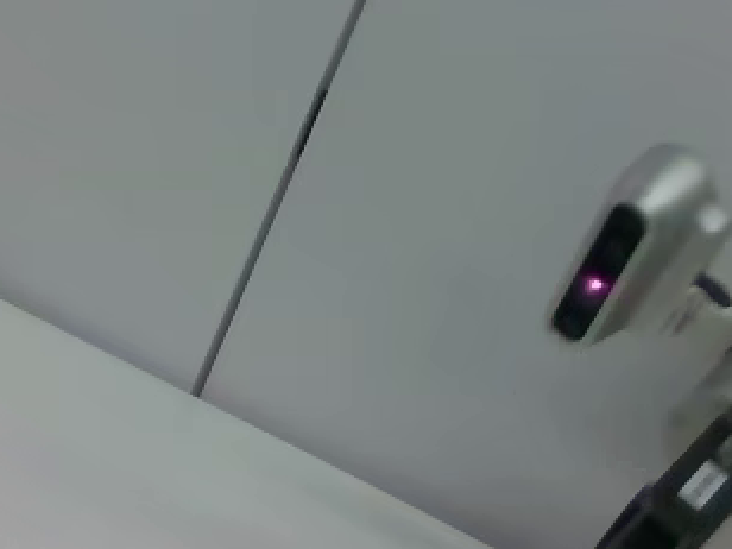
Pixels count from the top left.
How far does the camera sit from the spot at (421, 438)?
about 88.0 centimetres

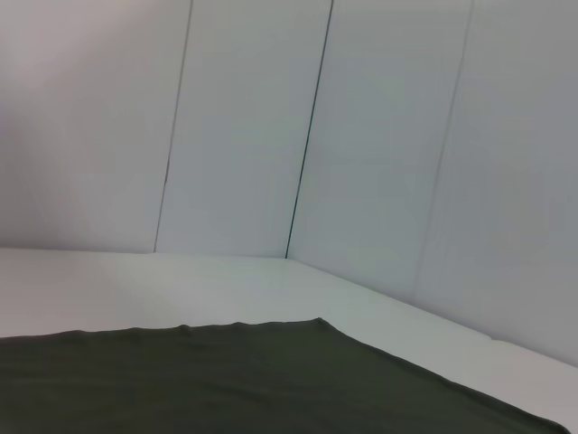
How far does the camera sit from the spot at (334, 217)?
about 134.5 centimetres

